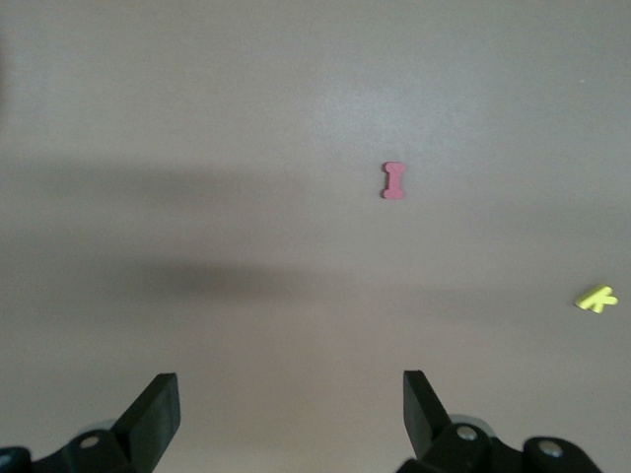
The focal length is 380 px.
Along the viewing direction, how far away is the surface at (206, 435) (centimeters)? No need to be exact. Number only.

38

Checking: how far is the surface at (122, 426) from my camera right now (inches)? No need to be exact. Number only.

4

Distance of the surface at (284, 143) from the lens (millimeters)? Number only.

319

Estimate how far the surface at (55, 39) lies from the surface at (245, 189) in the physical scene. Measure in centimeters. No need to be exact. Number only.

18

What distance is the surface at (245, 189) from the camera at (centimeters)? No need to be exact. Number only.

33

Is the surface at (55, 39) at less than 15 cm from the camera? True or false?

False

